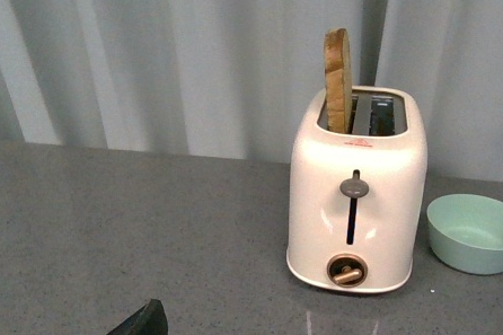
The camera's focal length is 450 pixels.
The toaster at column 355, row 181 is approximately 120 millimetres in width.
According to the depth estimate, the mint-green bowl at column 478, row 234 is 567 millimetres from the camera.
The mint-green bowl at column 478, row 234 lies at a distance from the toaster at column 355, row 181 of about 270 millimetres.
